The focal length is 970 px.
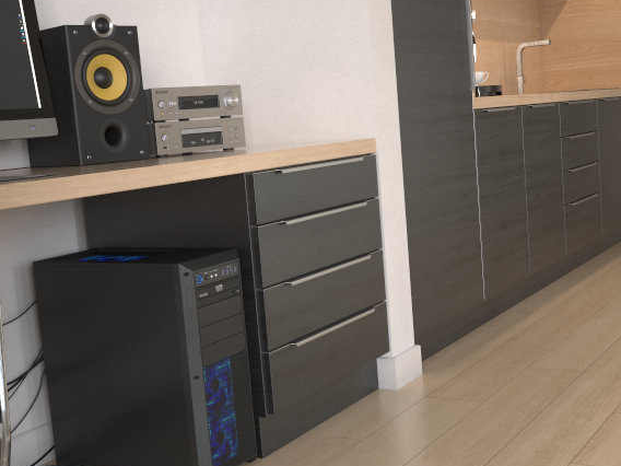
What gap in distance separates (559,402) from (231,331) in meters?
0.96

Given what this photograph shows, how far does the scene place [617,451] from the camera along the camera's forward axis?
2.22 meters

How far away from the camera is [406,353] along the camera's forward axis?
2.93 metres

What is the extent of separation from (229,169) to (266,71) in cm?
84

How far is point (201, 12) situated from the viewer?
307 cm

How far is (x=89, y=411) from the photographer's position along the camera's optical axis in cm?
236

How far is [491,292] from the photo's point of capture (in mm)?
3569

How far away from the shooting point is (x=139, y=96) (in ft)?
7.94

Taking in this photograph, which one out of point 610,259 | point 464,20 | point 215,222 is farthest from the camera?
point 610,259

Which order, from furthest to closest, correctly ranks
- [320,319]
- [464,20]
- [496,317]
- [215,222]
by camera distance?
[496,317], [464,20], [320,319], [215,222]

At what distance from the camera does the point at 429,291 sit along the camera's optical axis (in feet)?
10.2

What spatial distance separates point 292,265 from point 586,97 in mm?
2711

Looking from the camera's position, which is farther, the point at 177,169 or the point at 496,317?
the point at 496,317

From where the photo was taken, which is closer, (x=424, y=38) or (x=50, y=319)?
(x=50, y=319)

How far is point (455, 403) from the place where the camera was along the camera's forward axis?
8.85ft

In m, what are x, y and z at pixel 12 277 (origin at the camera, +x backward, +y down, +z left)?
(-2.45, 0.11, 0.74)

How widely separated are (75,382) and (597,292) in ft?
7.98

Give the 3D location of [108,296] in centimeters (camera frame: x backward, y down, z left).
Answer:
(-227, 15, 46)

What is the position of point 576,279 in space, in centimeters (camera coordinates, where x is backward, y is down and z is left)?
(-436, 21, -121)

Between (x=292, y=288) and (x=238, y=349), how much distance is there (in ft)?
0.75

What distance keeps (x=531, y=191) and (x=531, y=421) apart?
1650 millimetres

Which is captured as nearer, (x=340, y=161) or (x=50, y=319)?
(x=50, y=319)

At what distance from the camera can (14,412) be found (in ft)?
8.05
